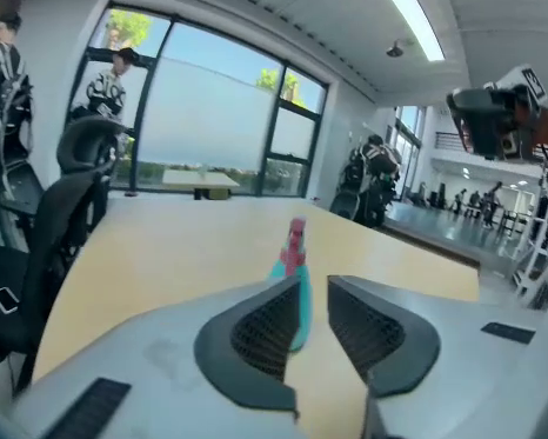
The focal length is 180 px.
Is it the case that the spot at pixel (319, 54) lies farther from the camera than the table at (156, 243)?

yes

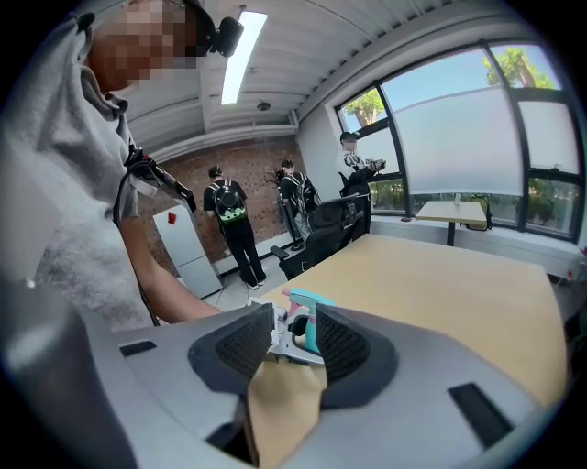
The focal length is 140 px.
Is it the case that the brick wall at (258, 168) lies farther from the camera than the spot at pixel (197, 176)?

yes

